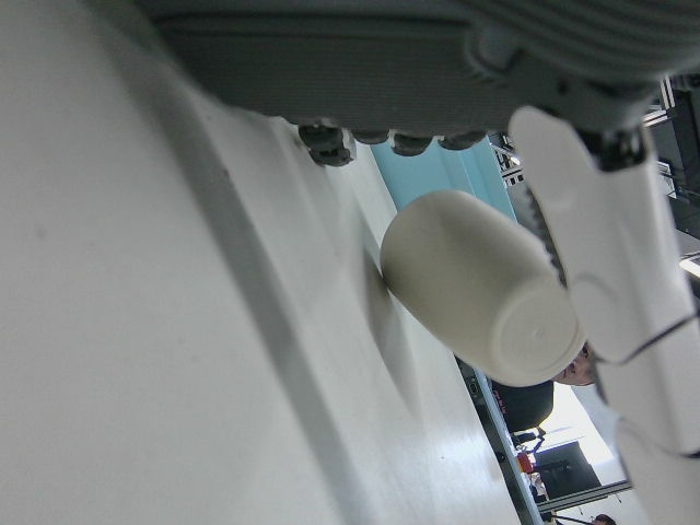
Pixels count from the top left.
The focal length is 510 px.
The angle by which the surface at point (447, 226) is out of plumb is 2 degrees.
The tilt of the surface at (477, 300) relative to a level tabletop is 61 degrees.
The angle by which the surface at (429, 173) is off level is 89 degrees.
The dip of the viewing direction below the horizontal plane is 12 degrees.
